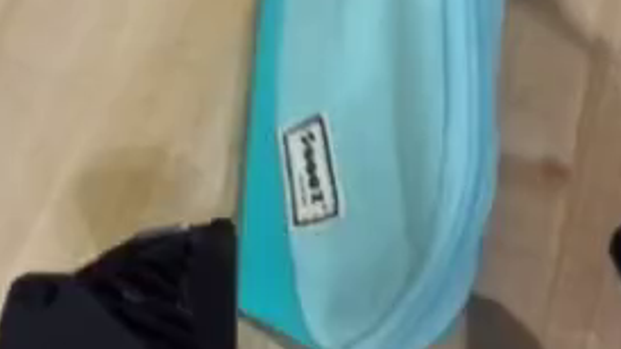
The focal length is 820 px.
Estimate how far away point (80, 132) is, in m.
0.30
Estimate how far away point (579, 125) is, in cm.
32.6
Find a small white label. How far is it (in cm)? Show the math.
Position in the image: (309, 173)
Endpoints: (303, 120), (316, 223)
Span in the image = sqrt((316 - 303)^2 + (223 - 120)^2) = 104 px
Physical span ≈ 3.1 cm
Distance from the camera = focal length * physical span / span in the image = 820 * 3.1 / 104 = 24.4 cm
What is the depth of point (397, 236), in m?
0.20
